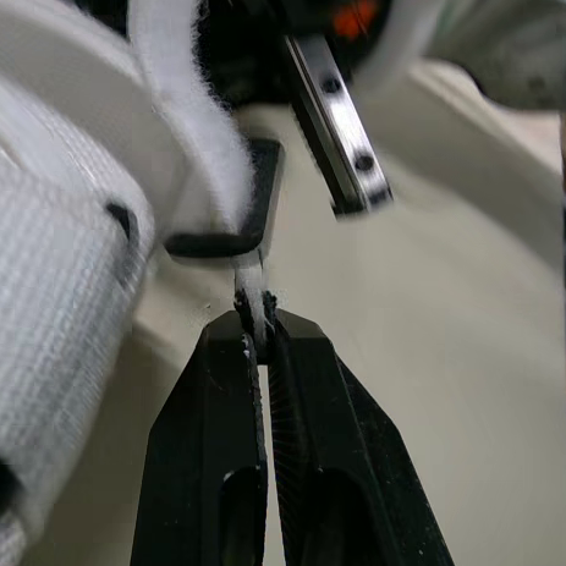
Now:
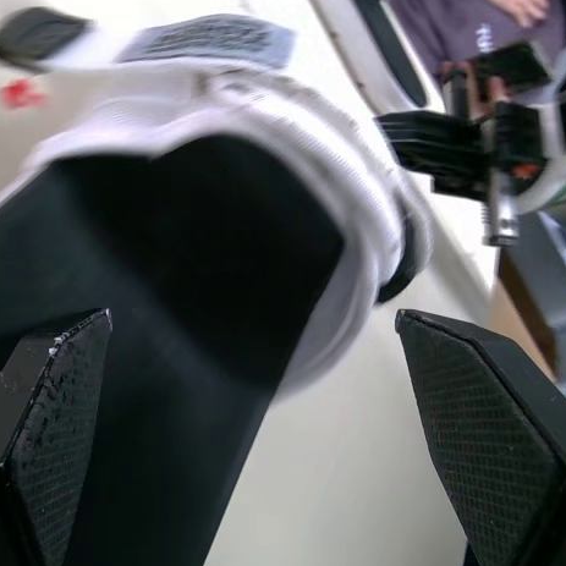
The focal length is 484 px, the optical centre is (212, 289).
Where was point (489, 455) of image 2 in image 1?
on the gripper
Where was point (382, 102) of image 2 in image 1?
out of view
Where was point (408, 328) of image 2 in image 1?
on the gripper
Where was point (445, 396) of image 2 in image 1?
on the gripper
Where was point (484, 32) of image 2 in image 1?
out of view
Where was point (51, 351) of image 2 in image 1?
on the gripper
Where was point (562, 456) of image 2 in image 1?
on the gripper
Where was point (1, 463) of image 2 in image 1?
on the gripper
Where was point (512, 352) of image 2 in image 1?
on the gripper
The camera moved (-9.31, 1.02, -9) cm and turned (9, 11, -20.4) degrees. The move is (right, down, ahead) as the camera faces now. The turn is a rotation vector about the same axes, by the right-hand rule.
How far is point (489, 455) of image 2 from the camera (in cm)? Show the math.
Same point in image 1: it moves with the camera, so can't triangulate
Depth ≈ 7.0 cm
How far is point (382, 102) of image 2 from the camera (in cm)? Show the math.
Same point in image 1: out of view, so can't triangulate
Depth ≈ 38.5 cm
